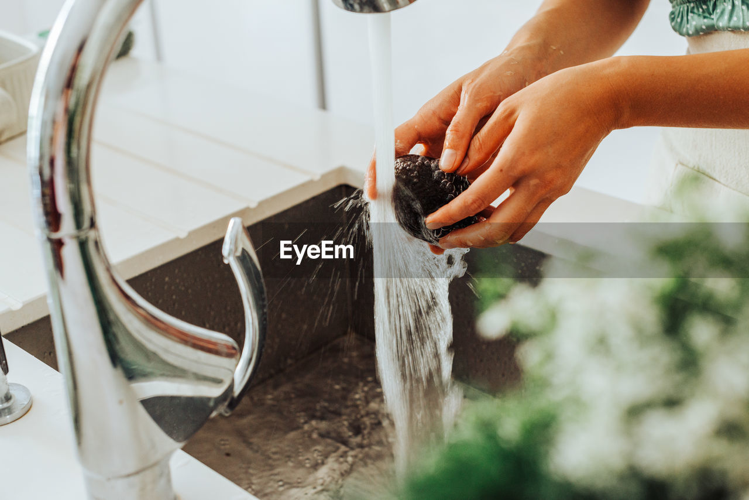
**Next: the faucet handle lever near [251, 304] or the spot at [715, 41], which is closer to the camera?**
the faucet handle lever near [251, 304]

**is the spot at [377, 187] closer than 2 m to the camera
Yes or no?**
yes

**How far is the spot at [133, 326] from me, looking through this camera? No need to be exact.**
0.59 m

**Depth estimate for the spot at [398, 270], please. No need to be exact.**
0.91 m

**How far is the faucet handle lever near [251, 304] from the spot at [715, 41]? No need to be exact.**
0.45 m

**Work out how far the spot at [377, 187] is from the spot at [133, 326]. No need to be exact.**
0.27 m

